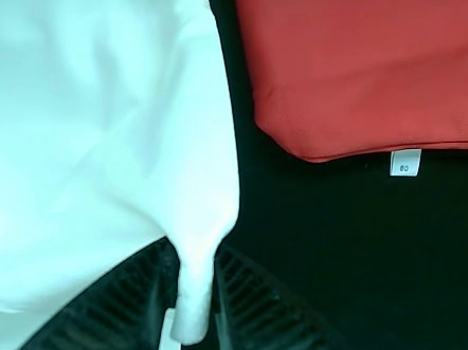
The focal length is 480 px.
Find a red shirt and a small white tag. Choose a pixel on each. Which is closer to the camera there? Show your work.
Red shirt: at (381, 41), depth: about 21.7 cm
Small white tag: at (401, 161), depth: about 24.7 cm
Depths: 21.7 < 24.7
Closer: red shirt
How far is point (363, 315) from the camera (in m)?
0.256
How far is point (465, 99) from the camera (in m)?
0.224
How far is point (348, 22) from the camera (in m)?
0.215
